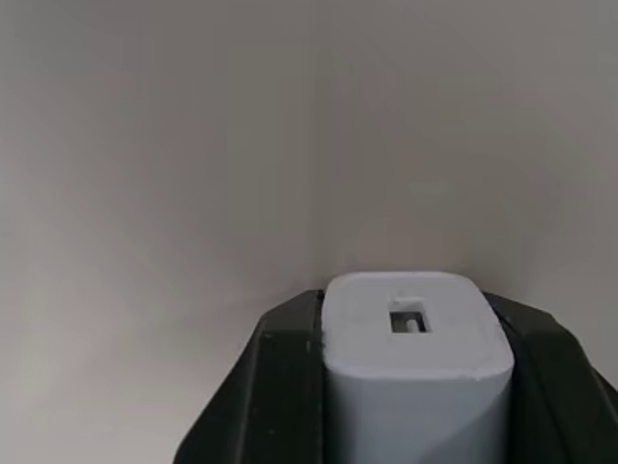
In this picture, how far from the camera is the white charger at (413,413) in inches?
=> 2.8 in
Say the depth of the surface at (550,416). Report lengths in inches.
=> 2.6 in
How far is it from the white charger at (413,413) over to the surface at (144,312) in inches?
=> 2.0 in
Is distance camera to the surface at (144,312) smaller than 8 in?
=> yes
What's the z-distance of the surface at (512,327) from the camera in inches?
=> 3.2 in
Depth estimate for the surface at (451,373), please. Report lengths in inches.
=> 2.8 in
Work out how far the surface at (280,78) is from the camera's viewpoint. Report lengths in inches.
=> 3.6 in
i need the depth for the surface at (459,148)
Report lengths in inches.
=> 3.6 in
